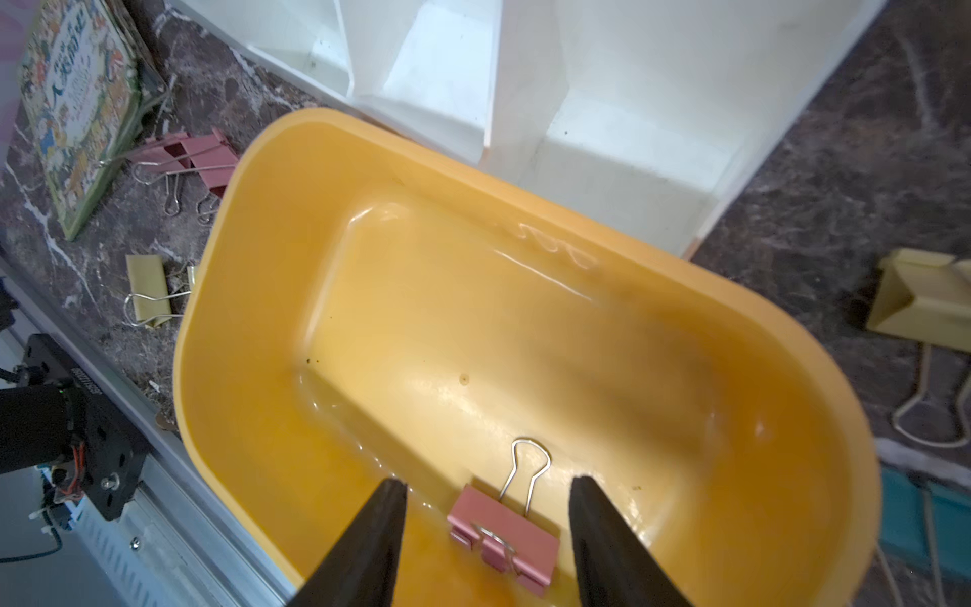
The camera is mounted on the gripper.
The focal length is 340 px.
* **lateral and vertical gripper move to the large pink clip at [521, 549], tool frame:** 0.7 in right; 2.8 in down
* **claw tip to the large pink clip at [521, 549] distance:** 3.1 in
